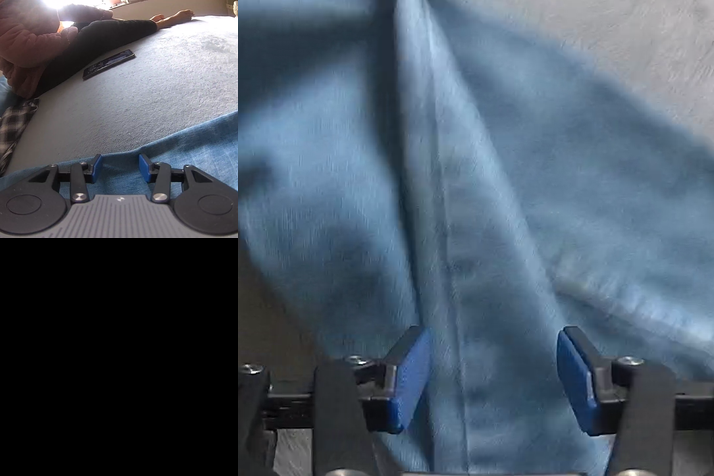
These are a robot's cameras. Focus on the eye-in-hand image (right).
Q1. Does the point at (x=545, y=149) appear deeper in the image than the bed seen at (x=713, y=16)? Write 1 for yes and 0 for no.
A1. 0

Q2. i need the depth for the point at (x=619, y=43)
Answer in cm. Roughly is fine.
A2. 22 centimeters.

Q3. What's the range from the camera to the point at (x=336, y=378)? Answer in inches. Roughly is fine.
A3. 4 inches.

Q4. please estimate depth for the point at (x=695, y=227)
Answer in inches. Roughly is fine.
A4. 8 inches.

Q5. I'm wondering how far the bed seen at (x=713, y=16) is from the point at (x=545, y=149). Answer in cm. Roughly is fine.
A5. 15 centimeters.

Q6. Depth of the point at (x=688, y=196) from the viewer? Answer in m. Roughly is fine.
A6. 0.20 meters.

